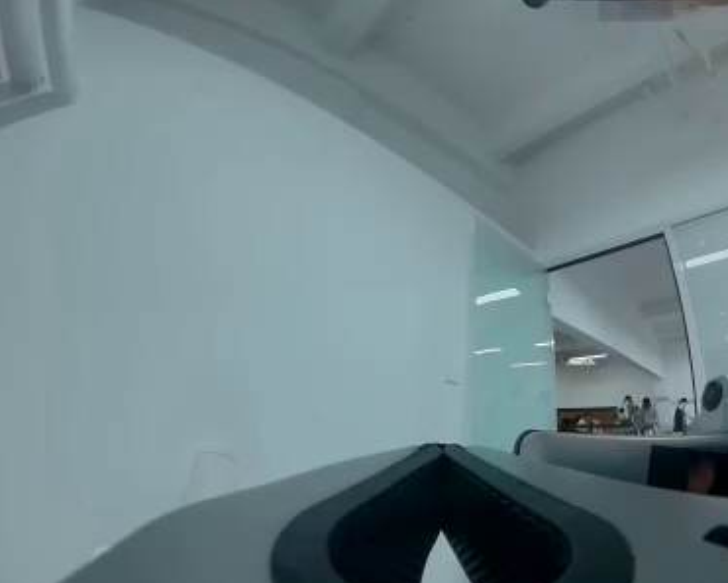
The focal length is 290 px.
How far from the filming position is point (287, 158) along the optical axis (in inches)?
47.52

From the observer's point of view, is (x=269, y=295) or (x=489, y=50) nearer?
(x=269, y=295)

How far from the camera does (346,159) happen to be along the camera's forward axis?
1.371m

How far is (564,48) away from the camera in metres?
1.406

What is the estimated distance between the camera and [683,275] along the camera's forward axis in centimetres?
105.9

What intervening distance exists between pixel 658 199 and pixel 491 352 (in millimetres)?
1554

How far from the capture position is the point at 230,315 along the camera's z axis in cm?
96.9

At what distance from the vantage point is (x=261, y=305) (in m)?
1.027

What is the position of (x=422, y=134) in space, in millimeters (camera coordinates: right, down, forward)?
(384, -1148, 1974)

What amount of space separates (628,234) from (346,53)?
2.268 m

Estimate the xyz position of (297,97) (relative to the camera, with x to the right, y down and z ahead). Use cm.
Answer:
(-35.7, -92.6, 131.2)

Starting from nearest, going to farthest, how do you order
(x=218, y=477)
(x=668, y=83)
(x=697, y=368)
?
(x=218, y=477)
(x=697, y=368)
(x=668, y=83)

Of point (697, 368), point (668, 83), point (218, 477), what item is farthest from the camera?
point (668, 83)

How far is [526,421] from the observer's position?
1466 millimetres

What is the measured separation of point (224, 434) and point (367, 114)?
1817 mm

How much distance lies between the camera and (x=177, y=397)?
827mm

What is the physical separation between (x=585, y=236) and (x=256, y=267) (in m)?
2.142

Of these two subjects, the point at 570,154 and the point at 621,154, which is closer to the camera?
the point at 621,154

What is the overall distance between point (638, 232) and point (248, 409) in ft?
7.628

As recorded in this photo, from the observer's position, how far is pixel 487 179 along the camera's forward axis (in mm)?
2290

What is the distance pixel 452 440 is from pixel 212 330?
1.077 m

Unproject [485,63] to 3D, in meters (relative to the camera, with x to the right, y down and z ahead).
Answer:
(0.791, -1.686, 1.716)

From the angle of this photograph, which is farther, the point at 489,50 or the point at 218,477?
the point at 489,50
